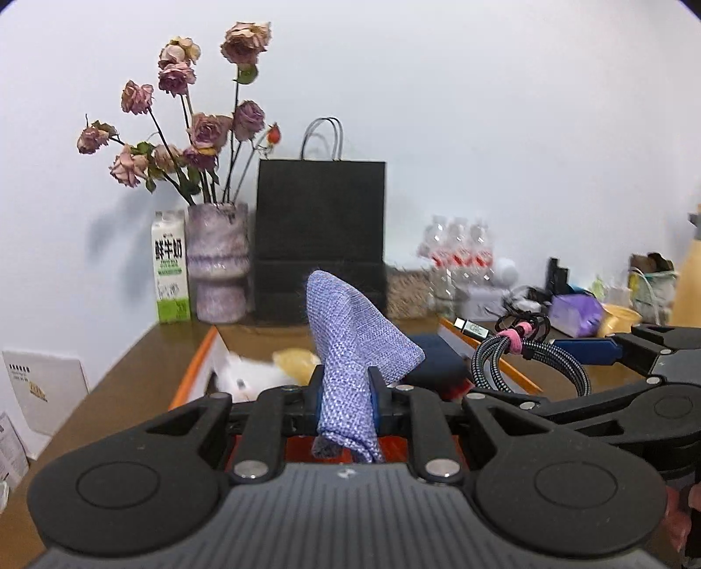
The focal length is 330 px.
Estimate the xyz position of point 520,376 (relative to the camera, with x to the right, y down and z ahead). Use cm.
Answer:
(17.6, 8.6, 29.4)

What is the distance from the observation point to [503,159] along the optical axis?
29.81 inches

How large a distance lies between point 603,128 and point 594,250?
447 mm

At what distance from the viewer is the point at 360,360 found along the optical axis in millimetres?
129

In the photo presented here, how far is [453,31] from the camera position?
0.647 m

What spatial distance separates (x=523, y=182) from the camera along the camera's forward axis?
2.562 feet

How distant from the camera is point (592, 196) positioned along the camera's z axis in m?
0.828

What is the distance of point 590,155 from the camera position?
79.2 cm

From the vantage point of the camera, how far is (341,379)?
0.116m

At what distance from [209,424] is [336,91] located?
0.770 meters

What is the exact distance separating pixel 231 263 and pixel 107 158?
0.466 meters

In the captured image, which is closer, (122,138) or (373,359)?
(373,359)

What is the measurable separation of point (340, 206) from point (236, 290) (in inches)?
10.52

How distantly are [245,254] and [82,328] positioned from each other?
22.25 inches

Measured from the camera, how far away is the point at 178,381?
1.315ft

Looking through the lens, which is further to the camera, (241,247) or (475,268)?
(475,268)

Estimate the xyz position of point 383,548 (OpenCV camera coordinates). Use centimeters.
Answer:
(0.5, 3.9, 3.9)

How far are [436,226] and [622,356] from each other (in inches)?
24.18

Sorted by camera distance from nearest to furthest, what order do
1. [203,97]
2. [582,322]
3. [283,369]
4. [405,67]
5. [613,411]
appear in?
1. [613,411]
2. [283,369]
3. [582,322]
4. [203,97]
5. [405,67]

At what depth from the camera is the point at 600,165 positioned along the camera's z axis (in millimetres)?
807

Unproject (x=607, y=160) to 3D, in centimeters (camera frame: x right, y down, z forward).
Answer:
(91.1, -46.5, 80.8)

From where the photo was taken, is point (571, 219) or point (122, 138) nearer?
point (122, 138)

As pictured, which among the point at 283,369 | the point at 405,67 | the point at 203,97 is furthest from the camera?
the point at 405,67
